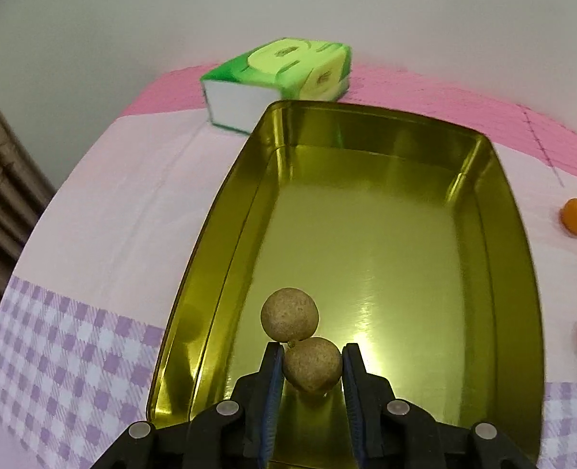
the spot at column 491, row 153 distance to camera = 18 cm
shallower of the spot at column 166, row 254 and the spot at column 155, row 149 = The spot at column 166, row 254
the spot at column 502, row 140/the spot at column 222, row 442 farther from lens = The spot at column 502, row 140
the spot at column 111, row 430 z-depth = 13 cm
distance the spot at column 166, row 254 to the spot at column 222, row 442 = 16 cm
